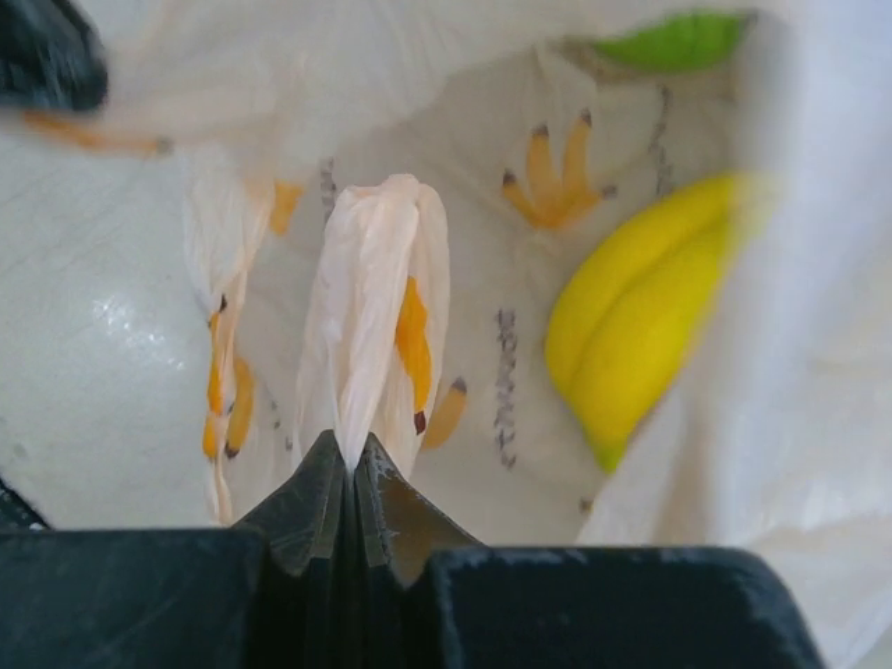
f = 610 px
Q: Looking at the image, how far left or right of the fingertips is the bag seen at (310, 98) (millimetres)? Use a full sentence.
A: The side offset from the fingertips to the bag seen at (310, 98) works out to 22 millimetres to the left.
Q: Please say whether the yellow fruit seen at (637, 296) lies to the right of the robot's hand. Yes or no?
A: Yes
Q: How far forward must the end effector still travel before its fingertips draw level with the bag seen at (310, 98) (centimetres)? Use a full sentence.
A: The approach-axis offset between the TCP and the bag seen at (310, 98) is 20.6 centimetres.
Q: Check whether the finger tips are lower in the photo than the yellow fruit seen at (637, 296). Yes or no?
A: Yes.
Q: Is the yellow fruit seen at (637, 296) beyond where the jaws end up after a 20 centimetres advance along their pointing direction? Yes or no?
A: No
